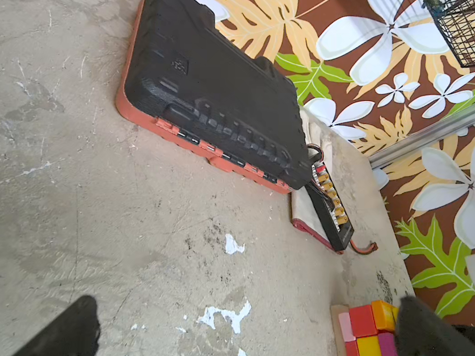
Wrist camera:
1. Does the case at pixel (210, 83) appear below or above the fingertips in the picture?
In the picture, the case at pixel (210, 83) is above the fingertips.
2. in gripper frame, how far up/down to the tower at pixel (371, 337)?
Move the gripper 0.266 m down.
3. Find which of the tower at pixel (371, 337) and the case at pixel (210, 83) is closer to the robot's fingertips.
The case — that one's closer.
